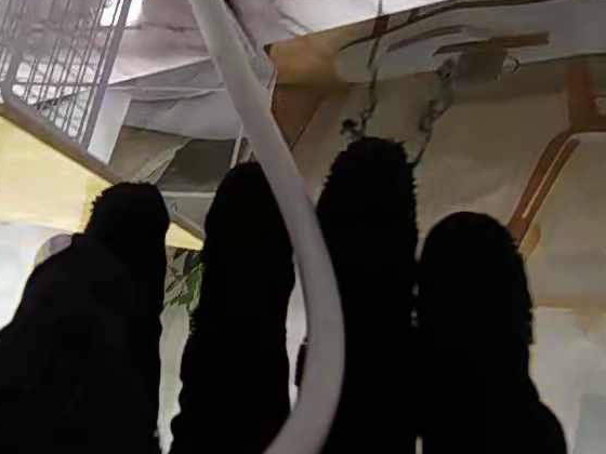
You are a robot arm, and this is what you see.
Relative to the camera, the point at (474, 178) sits at a depth of 643 mm.
From where the picture was taken, the point at (541, 83) is about 687 mm away.
The point at (487, 132) appears at a camera distance of 672 mm.
Measured from the camera, the point at (81, 326) is 83 mm away.
